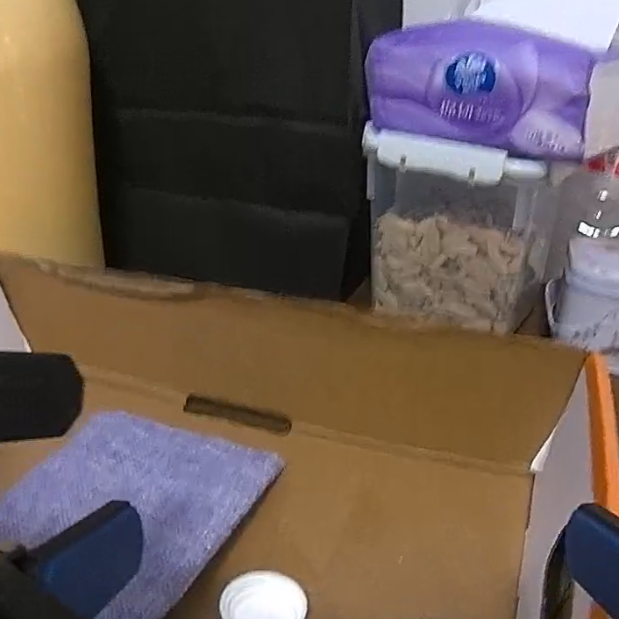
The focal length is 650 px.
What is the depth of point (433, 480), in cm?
29.1
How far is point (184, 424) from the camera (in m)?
0.318
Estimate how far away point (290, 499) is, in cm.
27.8
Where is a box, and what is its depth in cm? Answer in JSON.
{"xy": [459, 217], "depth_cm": 37.6}
